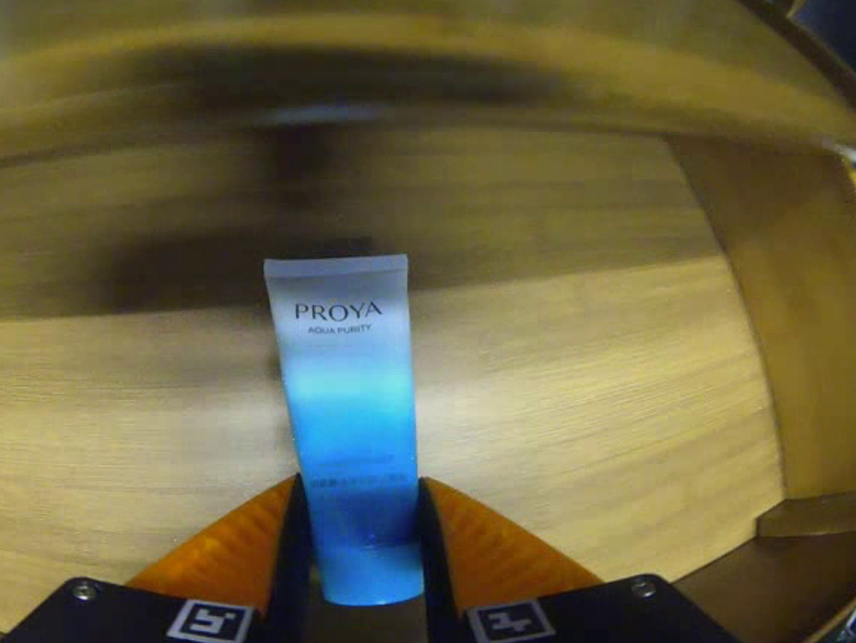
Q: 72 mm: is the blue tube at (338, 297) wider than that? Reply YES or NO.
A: NO.
